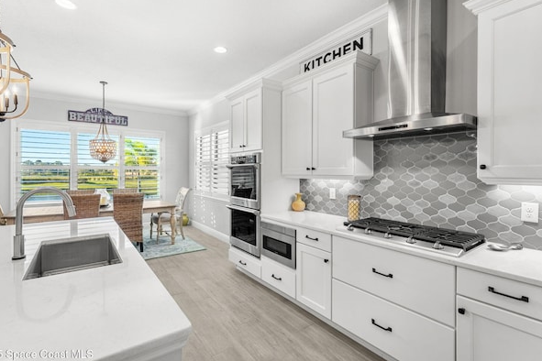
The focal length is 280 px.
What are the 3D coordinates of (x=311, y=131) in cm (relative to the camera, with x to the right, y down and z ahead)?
(42, -52, 291)

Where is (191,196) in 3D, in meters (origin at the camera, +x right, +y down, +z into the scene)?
(-1.98, 0.40, 6.75)

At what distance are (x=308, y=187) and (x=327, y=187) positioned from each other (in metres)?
0.31

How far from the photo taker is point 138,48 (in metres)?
3.30

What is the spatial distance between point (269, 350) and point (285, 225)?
3.61ft

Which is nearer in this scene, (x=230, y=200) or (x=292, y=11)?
(x=292, y=11)

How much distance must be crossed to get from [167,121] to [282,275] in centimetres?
519

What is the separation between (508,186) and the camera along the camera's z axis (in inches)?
74.6

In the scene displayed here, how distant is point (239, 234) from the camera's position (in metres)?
3.57

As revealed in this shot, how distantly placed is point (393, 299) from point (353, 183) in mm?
1263

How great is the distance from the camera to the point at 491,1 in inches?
65.8

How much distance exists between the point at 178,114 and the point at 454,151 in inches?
239

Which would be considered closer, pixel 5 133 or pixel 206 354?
pixel 206 354

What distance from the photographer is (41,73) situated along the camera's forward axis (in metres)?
4.14

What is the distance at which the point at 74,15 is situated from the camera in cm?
258

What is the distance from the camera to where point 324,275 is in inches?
94.5

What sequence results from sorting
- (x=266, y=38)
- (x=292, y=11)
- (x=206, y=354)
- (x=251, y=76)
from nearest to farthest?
(x=206, y=354) → (x=292, y=11) → (x=266, y=38) → (x=251, y=76)

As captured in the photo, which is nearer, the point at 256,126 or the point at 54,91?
the point at 256,126

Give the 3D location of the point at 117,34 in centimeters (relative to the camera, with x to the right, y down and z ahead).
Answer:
(-170, -162, 297)

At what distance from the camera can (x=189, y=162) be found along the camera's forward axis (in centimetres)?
688

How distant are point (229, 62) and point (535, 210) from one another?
3535 mm

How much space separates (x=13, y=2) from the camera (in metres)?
2.38

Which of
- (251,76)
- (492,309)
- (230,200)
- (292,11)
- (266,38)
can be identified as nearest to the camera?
(492,309)
